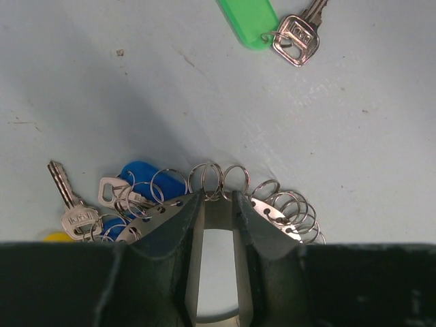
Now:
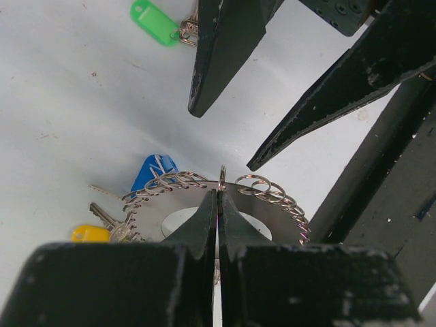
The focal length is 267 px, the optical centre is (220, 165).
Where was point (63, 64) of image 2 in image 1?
[75, 19]
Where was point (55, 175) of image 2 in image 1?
[26, 179]
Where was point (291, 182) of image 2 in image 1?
hidden
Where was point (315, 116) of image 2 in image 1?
moved
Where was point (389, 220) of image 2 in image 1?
out of view
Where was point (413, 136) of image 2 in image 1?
out of view
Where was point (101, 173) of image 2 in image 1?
[93, 196]
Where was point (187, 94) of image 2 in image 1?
[250, 129]
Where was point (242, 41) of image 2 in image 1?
moved
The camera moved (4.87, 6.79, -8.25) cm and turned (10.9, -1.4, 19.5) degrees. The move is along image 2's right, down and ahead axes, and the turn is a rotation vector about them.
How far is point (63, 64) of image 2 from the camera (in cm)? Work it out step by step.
In image 1: (75, 19)
Lens distortion: small
Without the rotation = (75, 19) rotated by (-10.9, 1.4, -19.5) degrees = (63, 130)
Shift in y = 130 − 64 = 66 px
Pixels from centre = 130 − 165 = -35 px
Depth = (focal length × move down − pixels from centre × move ahead) / shift = (267 × 6.79 − (-35) × (-8.25)) / 66 = (1812.93 − 288.75) / 66 = 1524.18 / 66 = 23.1 cm
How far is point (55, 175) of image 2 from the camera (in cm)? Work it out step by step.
In image 1: (26, 179)
Lens distortion: small
Without the rotation = (26, 179) rotated by (-10.9, 1.4, -19.5) degrees = (51, 296)
Shift in y = 296 − 175 = 121 px
Pixels from centre = 296 − 165 = 131 px
Depth = (focal length × move down − pixels from centre × move ahead) / shift = (267 × 6.79 − 131 × (-8.25)) / 121 = (1812.93 − (-1080.75)) / 121 = 2893.68 / 121 = 23.9 cm
